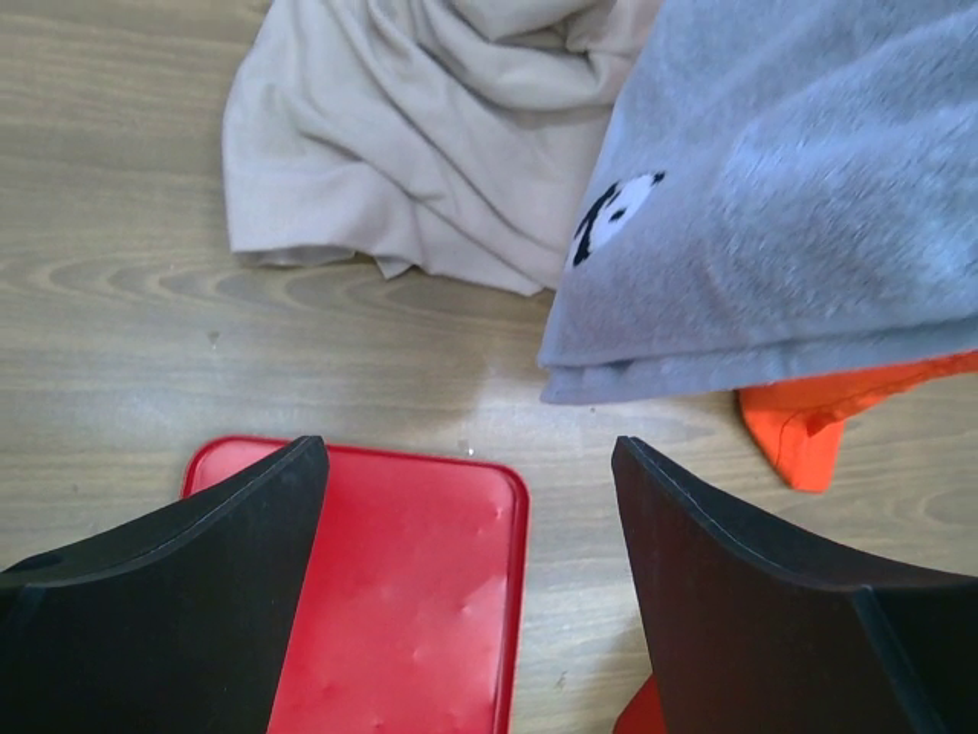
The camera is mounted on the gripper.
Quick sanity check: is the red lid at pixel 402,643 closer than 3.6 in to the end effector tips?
No

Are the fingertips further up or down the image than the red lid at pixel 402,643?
Up

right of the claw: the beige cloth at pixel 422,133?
No

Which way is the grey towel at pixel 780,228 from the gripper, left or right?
Right

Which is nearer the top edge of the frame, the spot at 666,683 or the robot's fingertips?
The robot's fingertips

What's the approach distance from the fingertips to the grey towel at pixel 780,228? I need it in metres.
0.027 m

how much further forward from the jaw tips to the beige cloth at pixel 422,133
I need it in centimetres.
24.5 cm

